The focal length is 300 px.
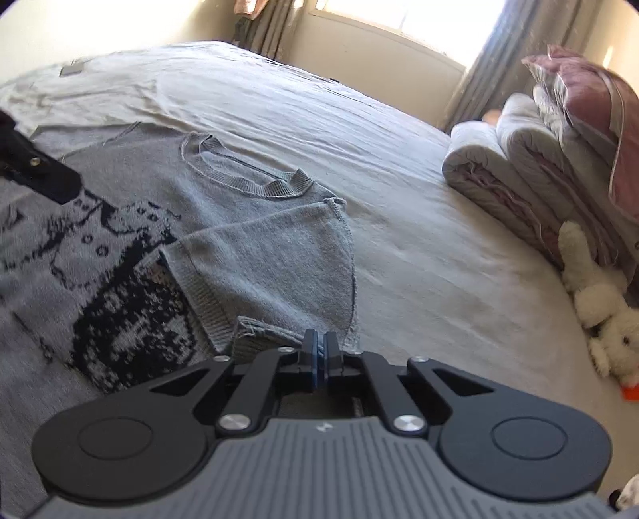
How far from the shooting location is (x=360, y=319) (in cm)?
23.8

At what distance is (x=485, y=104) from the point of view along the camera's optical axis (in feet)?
5.593

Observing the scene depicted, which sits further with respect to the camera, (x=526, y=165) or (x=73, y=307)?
(x=526, y=165)

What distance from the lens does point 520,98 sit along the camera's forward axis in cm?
72.4

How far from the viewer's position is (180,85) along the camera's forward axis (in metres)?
0.564

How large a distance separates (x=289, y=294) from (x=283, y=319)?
0.114 feet

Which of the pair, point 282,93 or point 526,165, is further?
point 282,93

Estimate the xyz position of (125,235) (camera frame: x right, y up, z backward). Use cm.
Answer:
(-16.2, 2.5, -20.5)

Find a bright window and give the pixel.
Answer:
[399, 15]

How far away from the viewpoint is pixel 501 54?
142.9 cm

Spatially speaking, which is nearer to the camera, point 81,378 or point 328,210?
point 81,378

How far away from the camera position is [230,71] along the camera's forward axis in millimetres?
827

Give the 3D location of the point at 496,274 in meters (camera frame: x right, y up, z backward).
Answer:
(0.246, -0.013, -0.370)

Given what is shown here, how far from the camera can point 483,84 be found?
161.6 centimetres

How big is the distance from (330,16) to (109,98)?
2268 millimetres

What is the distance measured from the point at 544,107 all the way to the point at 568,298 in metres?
0.547

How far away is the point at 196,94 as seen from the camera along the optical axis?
542 millimetres

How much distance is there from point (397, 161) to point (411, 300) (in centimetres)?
40.2
